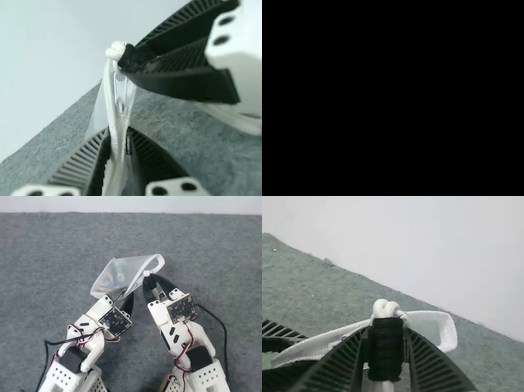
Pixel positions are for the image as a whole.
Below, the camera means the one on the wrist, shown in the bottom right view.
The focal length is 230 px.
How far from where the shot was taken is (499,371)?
368mm

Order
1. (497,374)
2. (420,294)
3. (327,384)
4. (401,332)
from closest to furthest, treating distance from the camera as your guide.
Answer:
1. (327,384)
2. (401,332)
3. (497,374)
4. (420,294)

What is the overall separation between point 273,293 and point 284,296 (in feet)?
0.081

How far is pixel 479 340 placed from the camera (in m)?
0.428

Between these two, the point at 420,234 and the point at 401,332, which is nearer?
the point at 401,332

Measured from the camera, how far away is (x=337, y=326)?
0.402m

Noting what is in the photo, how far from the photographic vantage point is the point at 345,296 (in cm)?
48.0

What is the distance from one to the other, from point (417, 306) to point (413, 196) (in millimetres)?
233

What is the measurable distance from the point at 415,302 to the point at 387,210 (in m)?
0.214

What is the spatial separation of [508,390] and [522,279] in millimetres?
201

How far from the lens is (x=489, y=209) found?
40.3cm

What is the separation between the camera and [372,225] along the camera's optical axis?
520mm

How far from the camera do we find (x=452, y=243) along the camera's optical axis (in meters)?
0.458

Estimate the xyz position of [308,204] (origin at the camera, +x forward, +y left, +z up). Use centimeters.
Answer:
(57.6, 21.1, 22.5)

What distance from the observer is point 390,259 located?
0.531 meters

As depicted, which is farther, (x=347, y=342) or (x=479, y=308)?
(x=479, y=308)

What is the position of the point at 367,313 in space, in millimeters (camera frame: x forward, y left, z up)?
(448, 49, -37)
